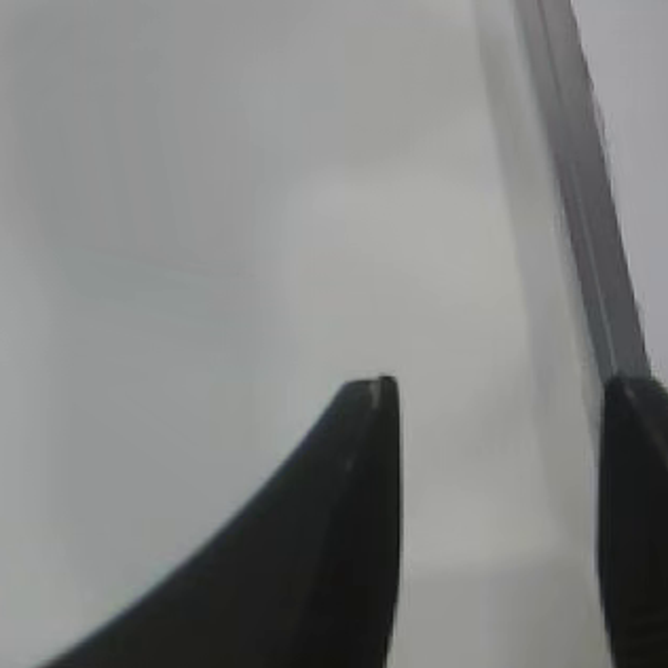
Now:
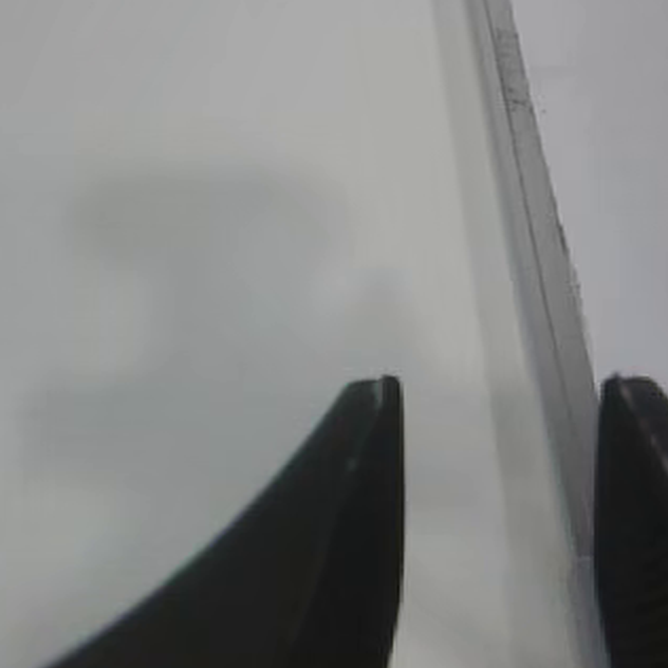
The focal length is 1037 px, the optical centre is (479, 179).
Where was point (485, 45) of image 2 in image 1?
out of view
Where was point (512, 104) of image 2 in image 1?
out of view
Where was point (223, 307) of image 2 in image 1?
[233, 157]
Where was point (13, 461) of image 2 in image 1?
[46, 329]
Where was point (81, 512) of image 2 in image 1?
[121, 377]
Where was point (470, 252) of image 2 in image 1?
[488, 86]
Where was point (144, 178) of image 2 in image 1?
[130, 8]
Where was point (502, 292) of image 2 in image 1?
[523, 132]
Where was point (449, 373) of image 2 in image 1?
[472, 223]
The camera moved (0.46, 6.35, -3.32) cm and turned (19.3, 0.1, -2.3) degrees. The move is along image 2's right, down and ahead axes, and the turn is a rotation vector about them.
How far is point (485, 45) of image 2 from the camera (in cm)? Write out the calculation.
In image 1: out of view, so can't triangulate
Depth by eye ≈ 45.2 cm
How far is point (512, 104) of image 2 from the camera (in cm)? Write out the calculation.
In image 1: out of view, so can't triangulate
Depth by eye ≈ 42.9 cm
